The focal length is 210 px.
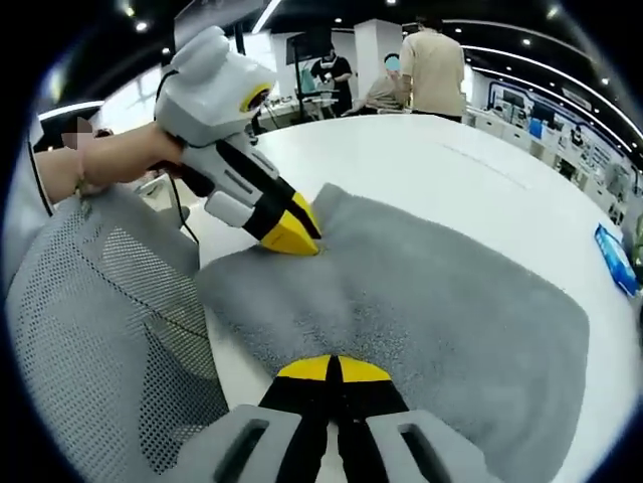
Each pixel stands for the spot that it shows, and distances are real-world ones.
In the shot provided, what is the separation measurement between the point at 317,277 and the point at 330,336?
0.05 meters

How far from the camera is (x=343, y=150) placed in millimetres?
417

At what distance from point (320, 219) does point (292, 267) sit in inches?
2.65

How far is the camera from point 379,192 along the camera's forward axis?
0.27 metres

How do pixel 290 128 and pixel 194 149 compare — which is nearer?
pixel 194 149

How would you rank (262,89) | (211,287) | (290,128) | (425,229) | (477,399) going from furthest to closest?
(290,128)
(425,229)
(211,287)
(262,89)
(477,399)

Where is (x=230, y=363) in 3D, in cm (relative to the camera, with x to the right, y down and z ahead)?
(-7.1, 7.7, 12.5)

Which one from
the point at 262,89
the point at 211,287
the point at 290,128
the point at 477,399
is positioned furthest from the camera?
the point at 290,128

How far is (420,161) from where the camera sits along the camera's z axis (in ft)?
1.18

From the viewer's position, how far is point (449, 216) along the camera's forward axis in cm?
22.7

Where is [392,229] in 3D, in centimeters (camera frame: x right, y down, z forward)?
(5.5, -2.3, 18.3)

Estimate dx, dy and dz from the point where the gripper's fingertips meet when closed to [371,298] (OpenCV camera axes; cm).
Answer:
(1.6, -2.6, 1.1)

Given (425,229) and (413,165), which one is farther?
(413,165)

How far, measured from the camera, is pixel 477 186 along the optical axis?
11.25 inches

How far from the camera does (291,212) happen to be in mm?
182

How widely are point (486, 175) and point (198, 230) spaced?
1.714 ft

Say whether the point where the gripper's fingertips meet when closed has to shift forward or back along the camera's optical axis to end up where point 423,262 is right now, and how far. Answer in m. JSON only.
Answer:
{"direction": "forward", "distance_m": 0.027}

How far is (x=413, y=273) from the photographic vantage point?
149mm

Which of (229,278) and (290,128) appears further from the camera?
(290,128)

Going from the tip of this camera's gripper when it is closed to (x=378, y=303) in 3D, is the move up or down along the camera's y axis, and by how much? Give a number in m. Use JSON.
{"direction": "up", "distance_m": 0.024}

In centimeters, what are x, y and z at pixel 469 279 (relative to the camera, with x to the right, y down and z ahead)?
(10.8, 1.9, 13.8)

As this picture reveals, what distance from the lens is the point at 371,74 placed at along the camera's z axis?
2.45 metres

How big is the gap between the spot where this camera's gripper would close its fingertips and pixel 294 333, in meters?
0.03

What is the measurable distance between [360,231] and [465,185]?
241mm

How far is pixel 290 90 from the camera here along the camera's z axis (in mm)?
2616

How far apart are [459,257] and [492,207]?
6.80 inches

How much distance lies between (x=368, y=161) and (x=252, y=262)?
293mm
